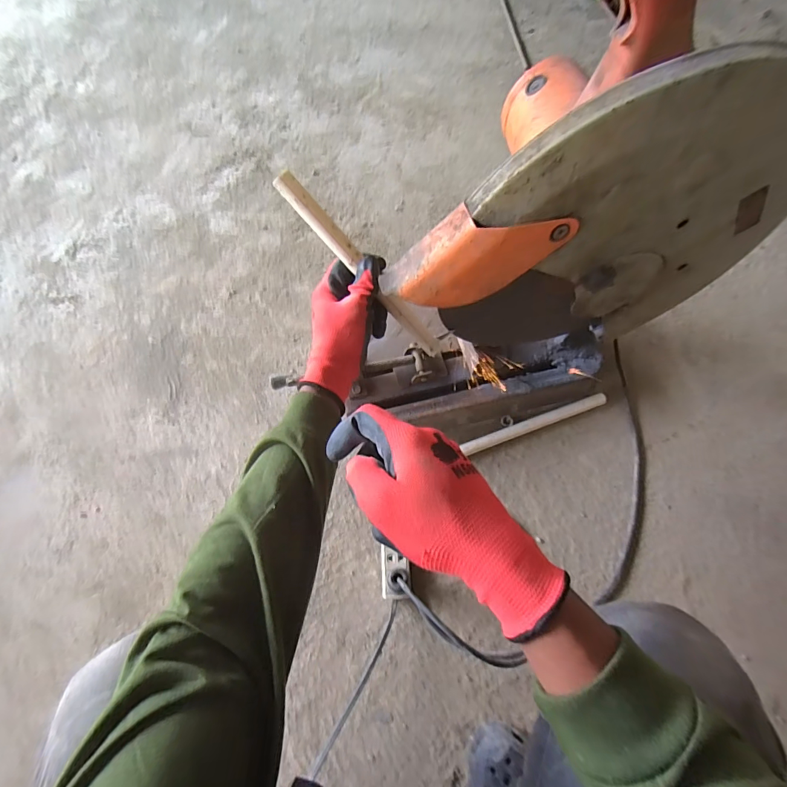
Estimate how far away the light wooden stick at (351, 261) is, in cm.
43.3
